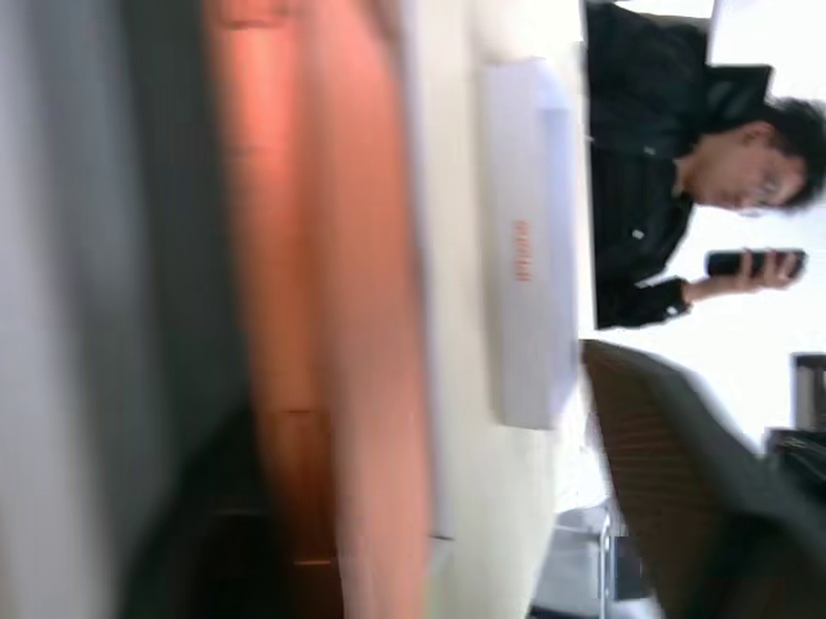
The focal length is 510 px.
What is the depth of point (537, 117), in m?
0.233
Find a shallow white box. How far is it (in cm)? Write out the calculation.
Location: (525, 106)
Endpoints: (532, 59), (540, 428)
Size in pixels = sqrt((540 - 532)^2 + (428 - 59)^2) = 369 px
Real size: about 17.5 cm
Depth = focal length * real size / size in pixels = 510 * 17.5 / 369 = 24.2 cm
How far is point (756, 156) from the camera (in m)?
0.943
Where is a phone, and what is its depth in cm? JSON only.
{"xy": [724, 265], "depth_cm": 95.0}
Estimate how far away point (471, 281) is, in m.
0.225
